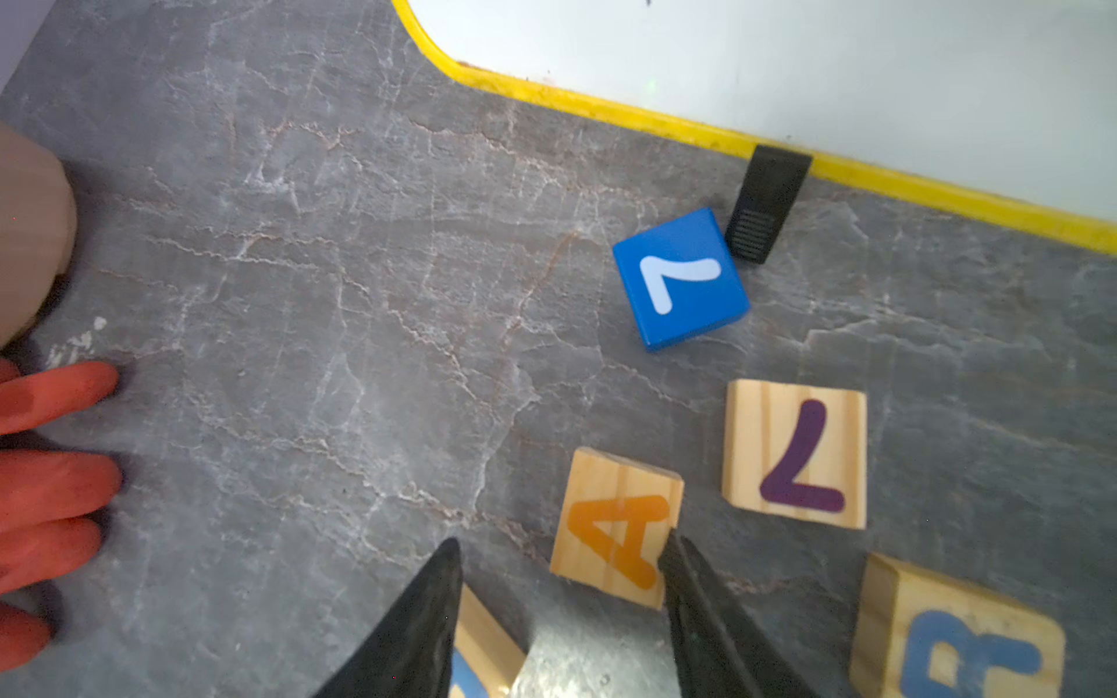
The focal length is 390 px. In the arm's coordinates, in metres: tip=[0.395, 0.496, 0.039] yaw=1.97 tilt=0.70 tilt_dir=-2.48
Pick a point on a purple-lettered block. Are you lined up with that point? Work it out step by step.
Purple-lettered block: at (795, 453)
Going straight down, the gripper lands at: (565, 560)
Error right in the image ≈ 0.056 m
Error up in the image ≈ 0.025 m
Image right, in the arm's axes = (cos(yaw), sin(yaw)) = (cos(1.97), sin(1.97)) = (-0.389, 0.921)
Image up, in the arm's axes = (-sin(yaw), cos(yaw)) = (-0.921, -0.389)
Move = error right · image right + error up · image up = 0.056 · (-0.389, 0.921) + 0.025 · (-0.921, -0.389) = (-0.045, 0.042) m
New position = tip + move = (0.395, 0.496) + (-0.045, 0.042) = (0.350, 0.538) m
Length of the move = √((-0.045)² + 0.042²) = 0.062 m
Lined up (within 0.02 m)? 0.062 ≥ 0.02, so no
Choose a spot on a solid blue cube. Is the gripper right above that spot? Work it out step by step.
Solid blue cube: at (680, 278)
Going straight down, the gripper lands at: (565, 560)
Error right in the image ≈ 0.031 m
Error up in the image ≈ 0.068 m
Image right, in the arm's axes = (cos(yaw), sin(yaw)) = (cos(1.97), sin(1.97)) = (-0.389, 0.921)
Image up, in the arm's axes = (-sin(yaw), cos(yaw)) = (-0.921, -0.389)
Move = error right · image right + error up · image up = 0.031 · (-0.389, 0.921) + 0.068 · (-0.921, -0.389) = (-0.075, 0.002) m
New position = tip + move = (0.395, 0.496) + (-0.075, 0.002) = (0.320, 0.498) m
Length of the move = √((-0.075)² + 0.002²) = 0.075 m
Lined up (within 0.02 m)? 0.075 ≥ 0.02, so no
